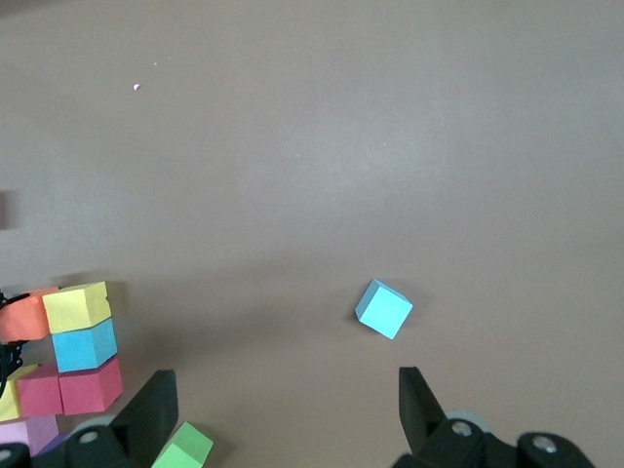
Input: Suppose the image is cut in two down the middle and only the right piece is saved. Is the blue block seen at (81, 350) in the saved piece?
Output: no
Input: If I drag the blue block seen at (81, 350) straight toward the light blue cube seen at (382, 309), which way does it move in the image, left or right?
Output: right
Input: Which side of the light blue cube seen at (382, 309) needs a block so the yellow block seen at (76, 307) can't slide sideways into it, left or right, from the camera's view?
Output: left
